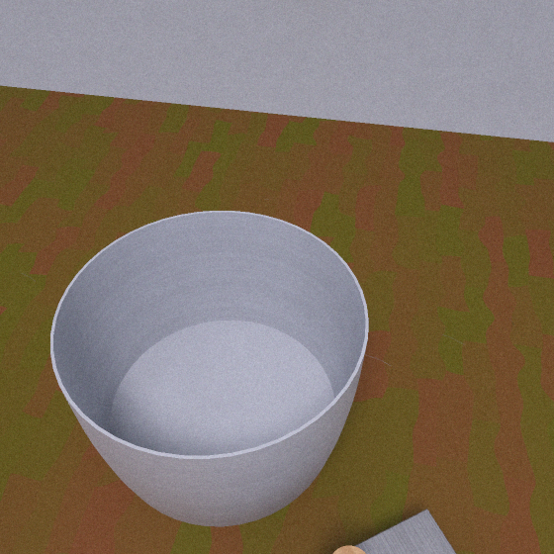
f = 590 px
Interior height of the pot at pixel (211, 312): 3.4 inches
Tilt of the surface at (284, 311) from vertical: 8°
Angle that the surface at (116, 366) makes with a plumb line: 9°
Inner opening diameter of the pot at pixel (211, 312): 5.7 inches
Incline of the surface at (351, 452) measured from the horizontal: 0°
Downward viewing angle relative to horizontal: 47°
